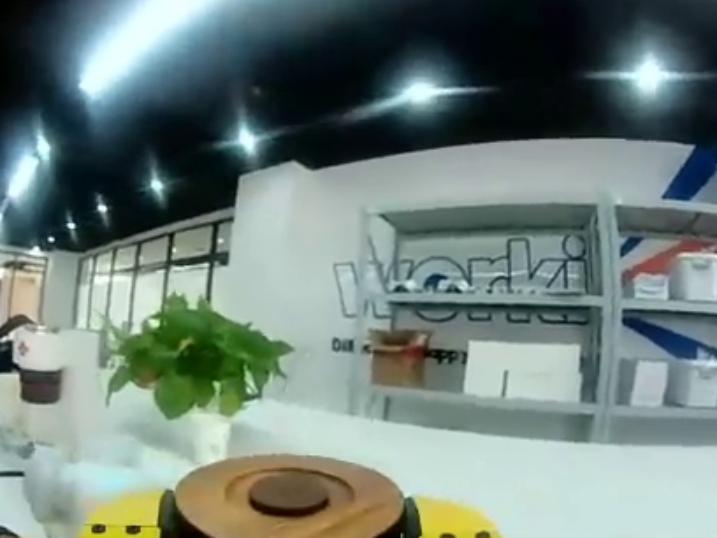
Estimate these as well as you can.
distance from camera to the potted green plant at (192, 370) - 0.61 m
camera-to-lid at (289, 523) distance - 0.08 m
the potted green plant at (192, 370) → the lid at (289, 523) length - 0.61 m
